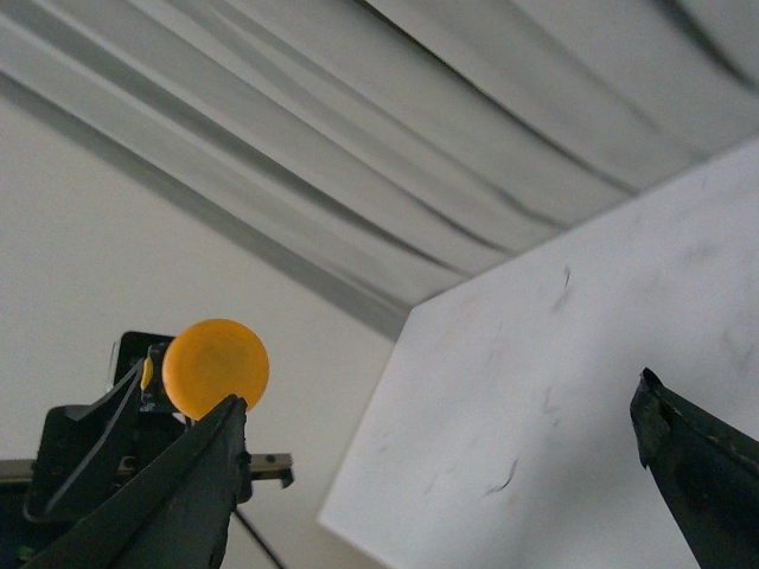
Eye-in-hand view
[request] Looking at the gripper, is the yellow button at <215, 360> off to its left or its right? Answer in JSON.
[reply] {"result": "left"}
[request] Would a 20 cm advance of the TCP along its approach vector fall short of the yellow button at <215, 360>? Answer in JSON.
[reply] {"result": false}
